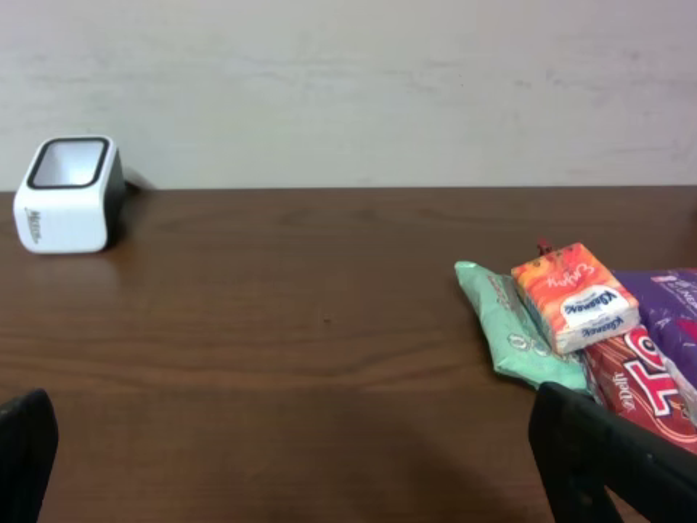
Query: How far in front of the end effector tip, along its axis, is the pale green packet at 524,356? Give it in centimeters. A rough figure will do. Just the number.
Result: 19
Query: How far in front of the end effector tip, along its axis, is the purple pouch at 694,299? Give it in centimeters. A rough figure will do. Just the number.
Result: 21
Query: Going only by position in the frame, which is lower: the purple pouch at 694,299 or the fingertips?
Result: The fingertips.
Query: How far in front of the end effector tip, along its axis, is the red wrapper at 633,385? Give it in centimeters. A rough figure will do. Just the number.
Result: 15
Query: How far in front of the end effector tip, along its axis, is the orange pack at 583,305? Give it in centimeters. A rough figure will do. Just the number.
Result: 20
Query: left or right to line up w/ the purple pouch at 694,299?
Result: right
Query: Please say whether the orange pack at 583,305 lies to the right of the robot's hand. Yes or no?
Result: Yes.
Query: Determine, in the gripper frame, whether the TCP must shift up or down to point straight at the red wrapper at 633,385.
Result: down
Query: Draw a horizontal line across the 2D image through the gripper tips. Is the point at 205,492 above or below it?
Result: Below.
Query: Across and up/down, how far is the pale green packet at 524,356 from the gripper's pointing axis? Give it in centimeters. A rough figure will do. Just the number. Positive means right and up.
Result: 16, -12
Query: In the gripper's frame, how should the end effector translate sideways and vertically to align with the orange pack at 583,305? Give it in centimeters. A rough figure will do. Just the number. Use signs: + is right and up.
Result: 19, -8
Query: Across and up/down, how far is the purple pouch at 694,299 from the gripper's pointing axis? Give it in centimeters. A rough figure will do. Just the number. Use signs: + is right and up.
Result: 27, -8
